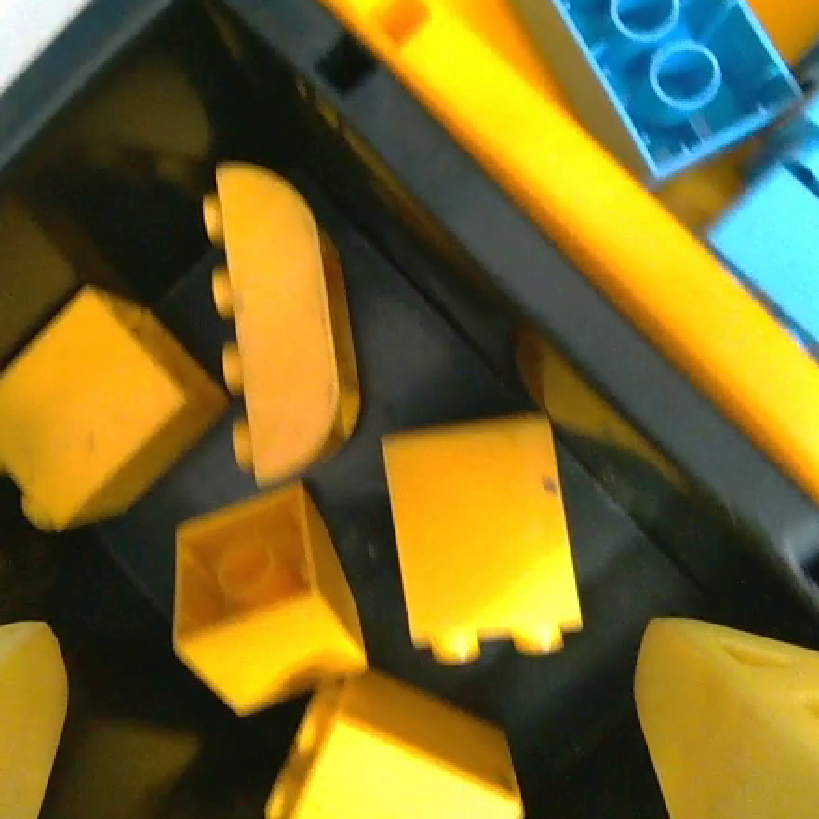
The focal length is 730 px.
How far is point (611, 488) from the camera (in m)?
0.153
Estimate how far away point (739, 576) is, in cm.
11.1
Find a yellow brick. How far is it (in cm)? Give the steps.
Position in the image: (101, 402)
Opposite edges: (18, 485), (168, 335)
Size in the image = √((168 − 18)² + (485 − 335)²) = 212 px
Real size ≈ 4.5 cm
Depth = focal length × real size ÷ size in the image = 730 × 4.5 ÷ 212 = 15.5 cm
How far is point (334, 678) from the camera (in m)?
0.157
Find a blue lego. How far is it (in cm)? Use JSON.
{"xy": [672, 73], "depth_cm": 15.1}
